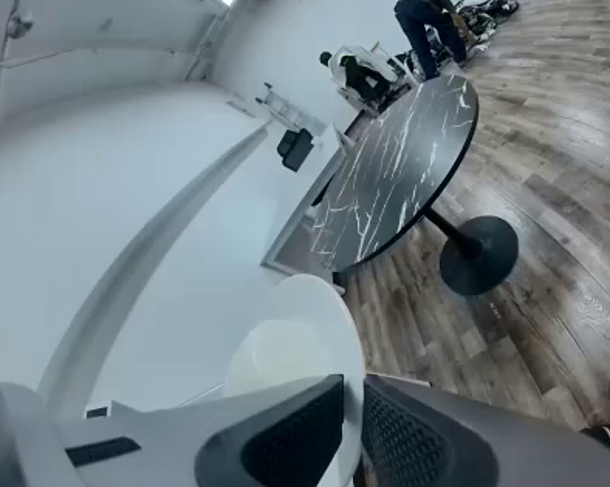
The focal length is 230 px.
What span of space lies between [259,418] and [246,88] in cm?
536.0

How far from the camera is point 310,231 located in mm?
2380

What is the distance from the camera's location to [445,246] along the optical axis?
3.731 ft

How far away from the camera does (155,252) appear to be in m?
1.324

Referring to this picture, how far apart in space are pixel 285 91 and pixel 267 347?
5.078 meters

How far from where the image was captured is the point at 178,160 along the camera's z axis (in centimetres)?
191.0

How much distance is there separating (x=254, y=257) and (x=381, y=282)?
37.27 inches

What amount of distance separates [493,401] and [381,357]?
2.280 feet

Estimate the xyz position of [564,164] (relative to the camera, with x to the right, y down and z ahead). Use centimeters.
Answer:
(116.0, -40.2, 64.8)

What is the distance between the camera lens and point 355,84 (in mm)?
2729

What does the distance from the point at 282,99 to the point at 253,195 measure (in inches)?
120.71

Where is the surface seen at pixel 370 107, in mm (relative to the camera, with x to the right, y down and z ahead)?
(999, -2272, 3470)

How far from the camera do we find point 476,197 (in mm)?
1101

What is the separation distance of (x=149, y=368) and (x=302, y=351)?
3.630 feet

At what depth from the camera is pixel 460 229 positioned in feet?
3.558

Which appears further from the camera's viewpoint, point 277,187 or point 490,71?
point 277,187

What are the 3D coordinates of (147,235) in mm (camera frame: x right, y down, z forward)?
(-942, -55, 1325)

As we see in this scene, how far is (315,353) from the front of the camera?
0.137m

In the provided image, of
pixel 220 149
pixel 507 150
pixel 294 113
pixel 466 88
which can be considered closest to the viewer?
pixel 466 88

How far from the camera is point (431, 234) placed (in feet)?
4.315

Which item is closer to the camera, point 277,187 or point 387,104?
point 277,187

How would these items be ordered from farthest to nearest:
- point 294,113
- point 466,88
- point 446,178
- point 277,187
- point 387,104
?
point 294,113 > point 387,104 > point 277,187 > point 466,88 > point 446,178

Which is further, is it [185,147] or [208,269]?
[185,147]
